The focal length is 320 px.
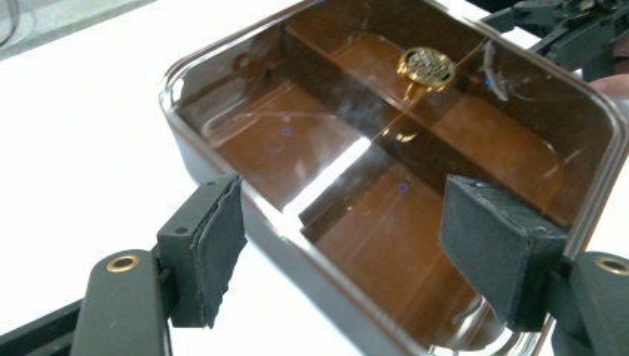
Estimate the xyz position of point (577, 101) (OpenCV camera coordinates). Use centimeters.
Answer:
(20.3, -5.9, 24.6)

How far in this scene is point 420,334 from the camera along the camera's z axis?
0.633 ft

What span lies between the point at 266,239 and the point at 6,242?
6.57 inches

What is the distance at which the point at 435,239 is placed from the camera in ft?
0.744

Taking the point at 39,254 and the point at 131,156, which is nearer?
the point at 39,254

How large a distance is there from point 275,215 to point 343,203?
0.277ft

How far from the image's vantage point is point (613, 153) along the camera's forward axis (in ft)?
0.697

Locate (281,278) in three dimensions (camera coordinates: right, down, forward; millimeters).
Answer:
(-22, 65, 209)

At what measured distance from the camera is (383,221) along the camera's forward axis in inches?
9.09

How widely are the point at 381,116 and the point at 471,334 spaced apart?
15.6 cm

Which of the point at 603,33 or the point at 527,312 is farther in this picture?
the point at 603,33

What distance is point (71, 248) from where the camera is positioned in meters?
0.205

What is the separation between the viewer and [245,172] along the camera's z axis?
9.47 inches

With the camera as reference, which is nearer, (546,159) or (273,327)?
(273,327)

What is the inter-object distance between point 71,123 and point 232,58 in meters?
0.140

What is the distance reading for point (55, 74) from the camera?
0.278m

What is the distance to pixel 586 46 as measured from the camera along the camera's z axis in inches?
10.23

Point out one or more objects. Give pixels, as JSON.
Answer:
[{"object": "pan", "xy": [245, 195]}, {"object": "gold knob", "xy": [426, 63]}]
